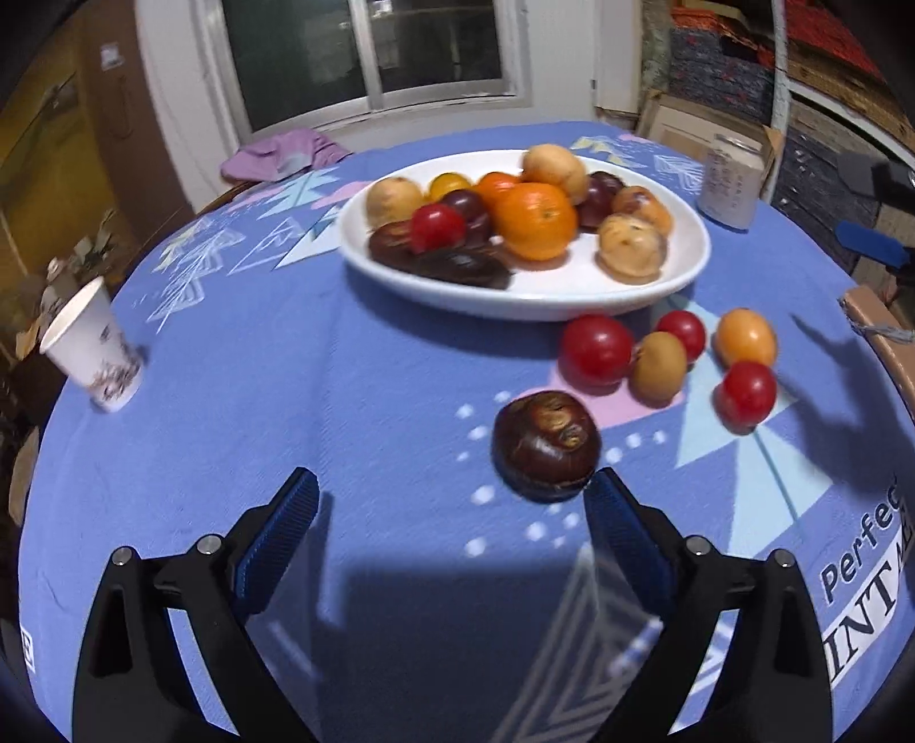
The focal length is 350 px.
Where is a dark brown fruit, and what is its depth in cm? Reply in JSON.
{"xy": [546, 446], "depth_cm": 10.9}
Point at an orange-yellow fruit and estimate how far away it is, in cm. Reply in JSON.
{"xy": [747, 338], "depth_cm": 12.8}
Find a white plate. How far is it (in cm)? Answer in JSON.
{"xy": [515, 303], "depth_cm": 13.5}
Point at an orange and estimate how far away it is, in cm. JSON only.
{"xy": [535, 220], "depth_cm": 17.1}
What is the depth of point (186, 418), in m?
0.163
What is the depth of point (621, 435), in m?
0.133
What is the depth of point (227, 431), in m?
0.154
